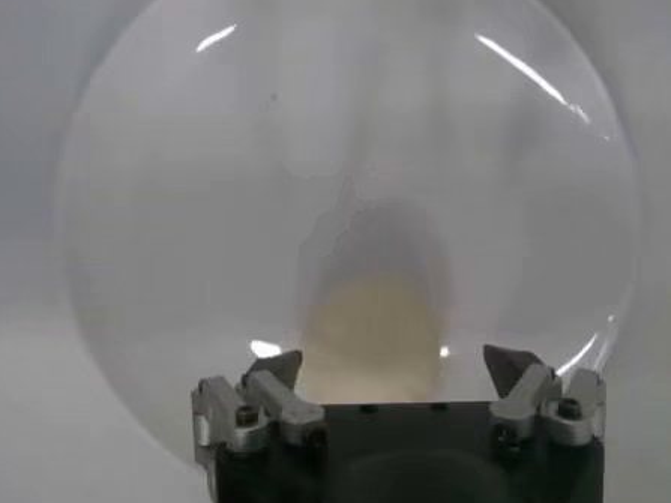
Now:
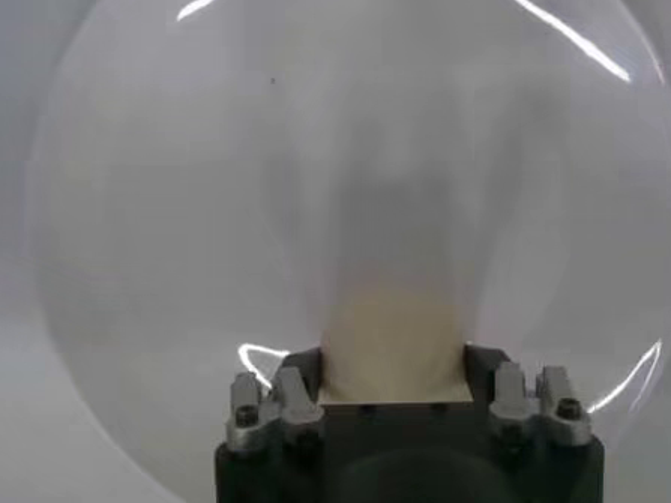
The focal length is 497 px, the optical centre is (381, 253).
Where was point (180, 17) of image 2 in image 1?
[200, 48]
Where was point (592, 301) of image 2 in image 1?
[548, 298]
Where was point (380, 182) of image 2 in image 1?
[367, 193]
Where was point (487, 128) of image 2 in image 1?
[460, 148]
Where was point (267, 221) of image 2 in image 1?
[269, 225]
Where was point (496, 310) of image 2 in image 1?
[465, 305]
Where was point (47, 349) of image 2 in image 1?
[71, 334]
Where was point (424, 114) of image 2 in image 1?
[406, 136]
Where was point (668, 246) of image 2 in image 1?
[613, 253]
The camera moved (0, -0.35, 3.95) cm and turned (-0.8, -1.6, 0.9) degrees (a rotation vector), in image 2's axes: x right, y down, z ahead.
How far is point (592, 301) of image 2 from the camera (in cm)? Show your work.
In image 1: (548, 298)
Lens distortion: small
Without the rotation = (548, 298) rotated by (0.8, 1.6, -0.9) degrees = (564, 289)
Shift in x = 564 - 592 = -28 px
Pixels from centre = 564 - 381 = 183 px
Depth = (focal length * move right - pixels from centre * move ahead) / shift = (497 * 0 - 183 * 3.95) / (-28) = (0 - 722.85) / (-28) = -722.85 / (-28) = 25.8 cm
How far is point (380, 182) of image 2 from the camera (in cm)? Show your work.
In image 1: (367, 193)
Lens distortion: small
Without the rotation = (367, 193) rotated by (0.8, 1.6, -0.9) degrees = (380, 186)
Shift in y = 186 - 182 = 4 px, too small to triangulate
Estimated depth ~ 25.4 cm
